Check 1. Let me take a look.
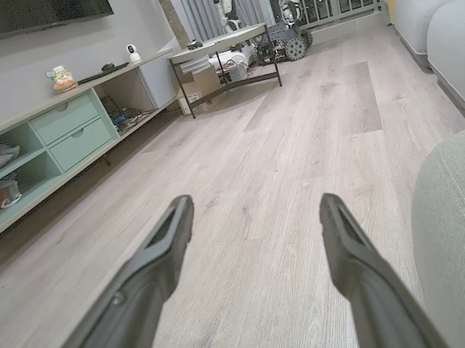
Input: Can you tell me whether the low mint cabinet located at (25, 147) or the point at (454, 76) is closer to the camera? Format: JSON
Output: {"result": "point at (454, 76)"}
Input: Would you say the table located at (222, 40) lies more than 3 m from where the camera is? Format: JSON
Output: {"result": false}
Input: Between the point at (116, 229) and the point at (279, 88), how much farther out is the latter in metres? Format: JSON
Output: {"result_m": 1.02}
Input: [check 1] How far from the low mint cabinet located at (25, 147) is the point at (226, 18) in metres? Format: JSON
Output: {"result_m": 2.41}
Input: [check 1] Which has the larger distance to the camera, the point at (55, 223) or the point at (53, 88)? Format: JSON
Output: {"result": "point at (53, 88)"}
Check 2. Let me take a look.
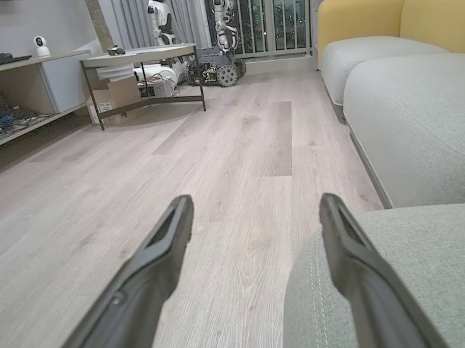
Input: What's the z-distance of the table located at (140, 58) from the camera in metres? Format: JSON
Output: {"result_m": 2.02}
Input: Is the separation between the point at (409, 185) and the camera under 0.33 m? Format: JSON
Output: {"result": false}
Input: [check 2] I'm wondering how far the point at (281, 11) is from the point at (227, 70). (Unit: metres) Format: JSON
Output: {"result_m": 1.09}
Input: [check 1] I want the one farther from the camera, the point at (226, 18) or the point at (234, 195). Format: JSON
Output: {"result": "point at (226, 18)"}
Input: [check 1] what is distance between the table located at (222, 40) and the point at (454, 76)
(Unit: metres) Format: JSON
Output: {"result_m": 1.60}
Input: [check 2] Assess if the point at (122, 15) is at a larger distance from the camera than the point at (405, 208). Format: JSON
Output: {"result": true}
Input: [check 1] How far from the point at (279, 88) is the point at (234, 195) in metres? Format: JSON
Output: {"result_m": 1.39}
